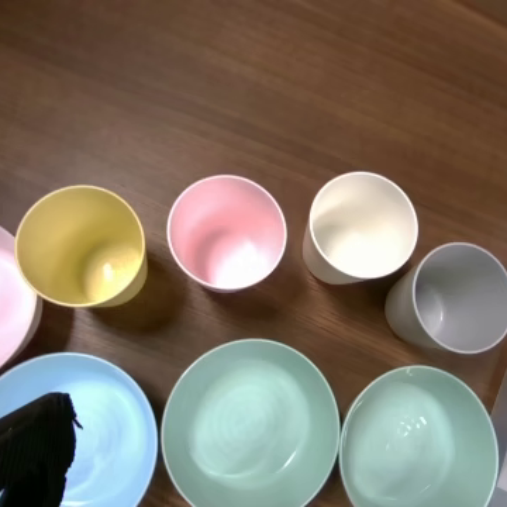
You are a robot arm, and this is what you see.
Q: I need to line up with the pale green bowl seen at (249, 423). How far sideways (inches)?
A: Something like 1.4 inches left.
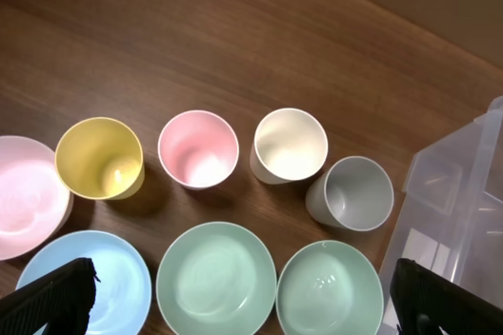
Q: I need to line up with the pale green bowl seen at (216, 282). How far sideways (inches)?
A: Something like 1.3 inches left.
